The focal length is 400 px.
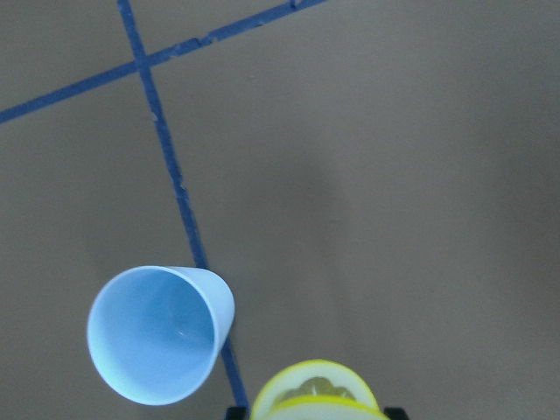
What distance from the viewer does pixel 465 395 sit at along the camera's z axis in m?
0.29

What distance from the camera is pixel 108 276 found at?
0.32 m

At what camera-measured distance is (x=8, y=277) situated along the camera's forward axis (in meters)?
0.33

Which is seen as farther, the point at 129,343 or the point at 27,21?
the point at 27,21

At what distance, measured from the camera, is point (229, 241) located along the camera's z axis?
1.016 feet

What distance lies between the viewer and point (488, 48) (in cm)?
29.3

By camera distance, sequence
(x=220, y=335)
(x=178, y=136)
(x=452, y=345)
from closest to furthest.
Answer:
(x=220, y=335)
(x=452, y=345)
(x=178, y=136)

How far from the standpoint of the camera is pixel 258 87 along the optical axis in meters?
0.31

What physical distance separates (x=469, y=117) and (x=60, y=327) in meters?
0.35

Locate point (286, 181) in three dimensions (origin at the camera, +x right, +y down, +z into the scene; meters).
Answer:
(0.004, -0.021, 0.307)

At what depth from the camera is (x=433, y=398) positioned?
0.29 metres

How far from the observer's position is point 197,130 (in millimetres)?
316

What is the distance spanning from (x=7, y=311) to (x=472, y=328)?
0.36 meters

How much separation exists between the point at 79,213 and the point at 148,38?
0.15 meters

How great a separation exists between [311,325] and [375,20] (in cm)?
23.3

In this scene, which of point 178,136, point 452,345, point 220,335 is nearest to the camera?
point 220,335

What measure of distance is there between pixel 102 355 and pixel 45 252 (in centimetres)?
13.8

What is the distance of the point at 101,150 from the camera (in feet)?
1.06

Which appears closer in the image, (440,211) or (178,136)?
(440,211)

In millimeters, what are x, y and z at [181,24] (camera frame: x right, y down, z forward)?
(-79, -146, 321)

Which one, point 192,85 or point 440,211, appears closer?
point 440,211

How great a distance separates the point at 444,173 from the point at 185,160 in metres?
0.19

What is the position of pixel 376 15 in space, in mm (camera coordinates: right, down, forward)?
(72, -145, 304)
